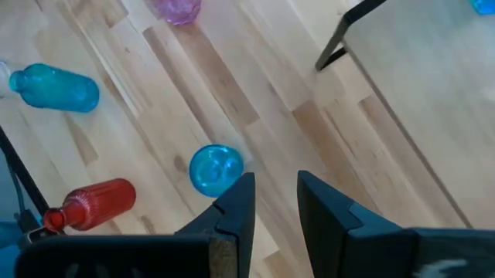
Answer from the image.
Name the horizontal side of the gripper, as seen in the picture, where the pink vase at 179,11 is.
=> left
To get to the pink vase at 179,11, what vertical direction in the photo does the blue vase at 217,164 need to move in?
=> up
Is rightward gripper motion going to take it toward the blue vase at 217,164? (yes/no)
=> No
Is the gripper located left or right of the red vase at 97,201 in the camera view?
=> right
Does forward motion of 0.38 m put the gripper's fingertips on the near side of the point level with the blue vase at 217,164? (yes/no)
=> No
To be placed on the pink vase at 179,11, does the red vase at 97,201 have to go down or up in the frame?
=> up
